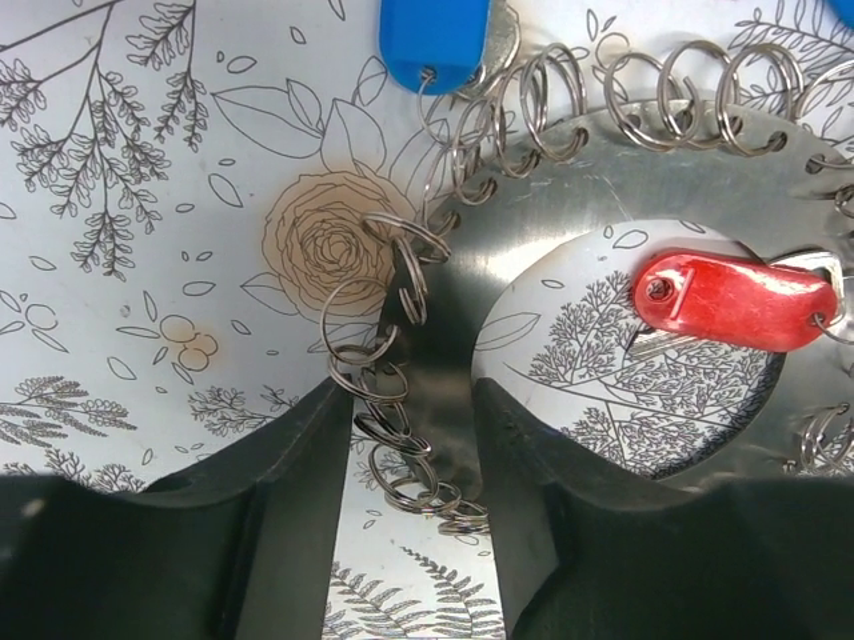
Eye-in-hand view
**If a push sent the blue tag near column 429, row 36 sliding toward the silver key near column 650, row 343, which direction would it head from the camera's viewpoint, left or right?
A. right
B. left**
A.

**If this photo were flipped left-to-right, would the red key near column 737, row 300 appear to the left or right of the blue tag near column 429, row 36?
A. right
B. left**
B.

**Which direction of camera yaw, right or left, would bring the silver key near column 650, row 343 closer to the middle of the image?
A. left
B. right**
B.

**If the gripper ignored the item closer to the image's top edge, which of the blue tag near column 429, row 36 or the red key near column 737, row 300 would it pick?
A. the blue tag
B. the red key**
B.

